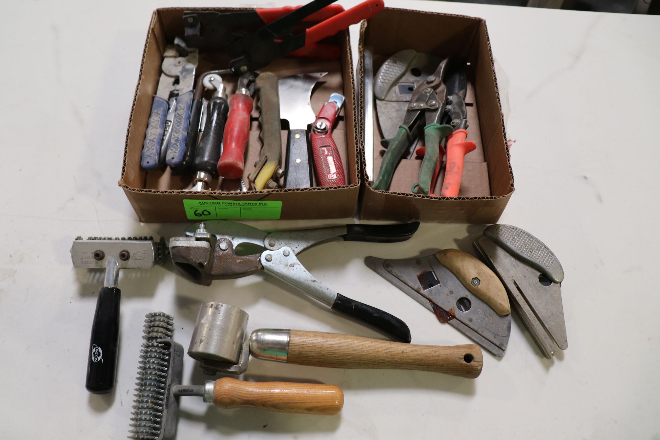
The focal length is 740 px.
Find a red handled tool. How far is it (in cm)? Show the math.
Location: (238, 129)
Endpoints: (228, 177), (248, 72)
Span in pixels = √((248 − 228)² + (177 − 72)²) = 107 px
True span ≈ 11.9 cm
Distance = focal length × true span ÷ span in pixels = 740 × 11.9 ÷ 107 = 82.3 cm
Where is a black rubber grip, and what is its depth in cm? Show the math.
Location: (103, 342)
Endpoints: (98, 392), (110, 287)
Span in pixels = √((110 − 98)² + (392 − 287)²) = 106 px
True span ≈ 10.4 cm
Distance = focal length × true span ÷ span in pixels = 740 × 10.4 ÷ 106 = 72.6 cm
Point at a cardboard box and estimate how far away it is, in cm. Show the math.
Location: (170, 188)
Endpoints: (127, 132), (356, 148)
Span in pixels = √((356 − 127)² + (148 − 132)²) = 230 px
True span ≈ 25.4 cm
Distance = focal length × true span ÷ span in pixels = 740 × 25.4 ÷ 230 = 81.7 cm
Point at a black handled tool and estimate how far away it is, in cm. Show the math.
Location: (282, 262)
Endpoints: (169, 242), (405, 323)
Span in pixels = √((405 − 169)² + (323 − 242)²) = 250 px
True span ≈ 25.7 cm
Distance = focal length × true span ÷ span in pixels = 740 × 25.7 ÷ 250 = 76.1 cm
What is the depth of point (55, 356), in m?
0.749
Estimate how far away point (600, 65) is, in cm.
100.0
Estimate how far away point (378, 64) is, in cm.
94.5
